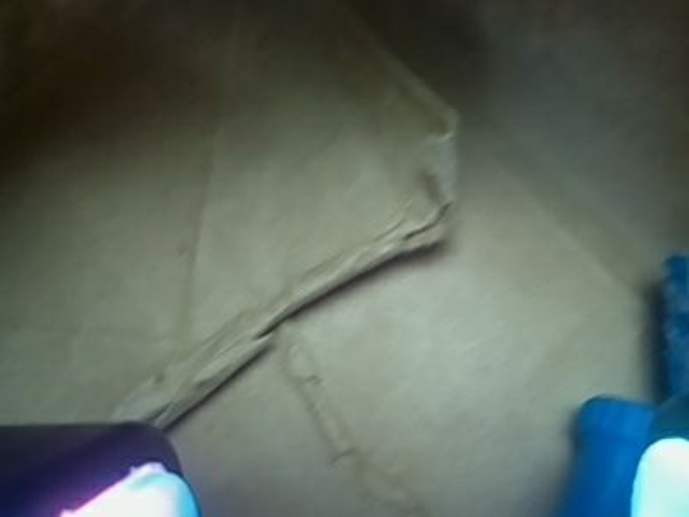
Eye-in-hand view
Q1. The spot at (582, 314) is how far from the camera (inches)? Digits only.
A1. 4.3

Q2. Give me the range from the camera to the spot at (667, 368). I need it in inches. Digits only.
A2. 4.2

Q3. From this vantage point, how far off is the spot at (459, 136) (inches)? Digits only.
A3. 4.8

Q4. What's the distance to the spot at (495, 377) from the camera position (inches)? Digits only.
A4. 4.3

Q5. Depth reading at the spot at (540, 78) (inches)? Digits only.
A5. 4.7

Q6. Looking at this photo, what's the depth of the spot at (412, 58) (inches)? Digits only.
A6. 5.0

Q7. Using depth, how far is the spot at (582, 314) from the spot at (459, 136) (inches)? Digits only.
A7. 1.8

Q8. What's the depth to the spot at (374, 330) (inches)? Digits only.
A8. 4.5

